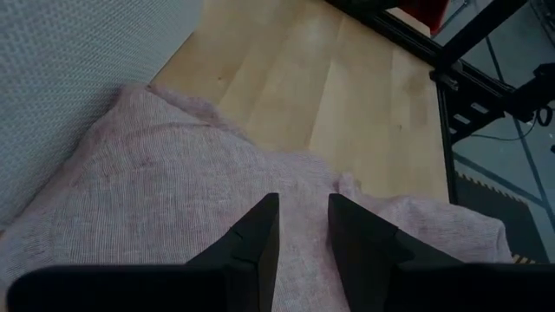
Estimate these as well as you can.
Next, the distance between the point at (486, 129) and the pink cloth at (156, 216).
around 120.0 inches
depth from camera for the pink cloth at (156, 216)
around 6.3 inches
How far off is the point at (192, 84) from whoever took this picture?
around 13.8 inches
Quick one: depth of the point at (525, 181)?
around 91.9 inches
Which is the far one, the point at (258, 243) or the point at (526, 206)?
the point at (526, 206)
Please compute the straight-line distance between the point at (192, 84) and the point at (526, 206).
around 108.6 inches
